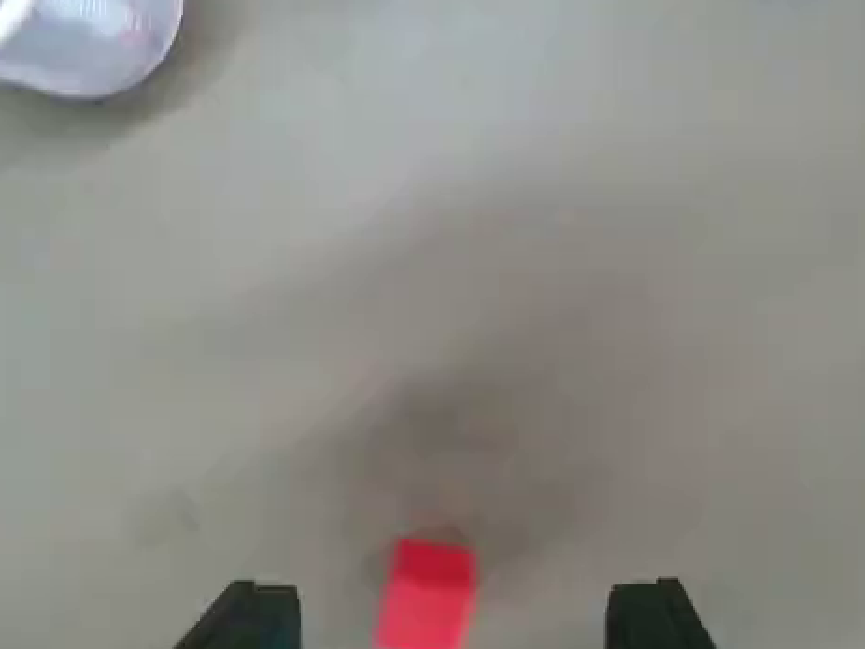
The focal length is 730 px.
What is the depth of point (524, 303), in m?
0.30
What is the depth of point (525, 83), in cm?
27.7
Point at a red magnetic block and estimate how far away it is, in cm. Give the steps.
Position in the image: (434, 575)
Edge pixels: (385, 590), (471, 608)
Span in the image = √((471 − 385)² + (608 − 590)²) = 88 px
True span ≈ 3.7 cm
Distance = focal length × true span ÷ span in the image = 730 × 3.7 ÷ 88 = 30.7 cm
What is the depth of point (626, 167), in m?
0.29
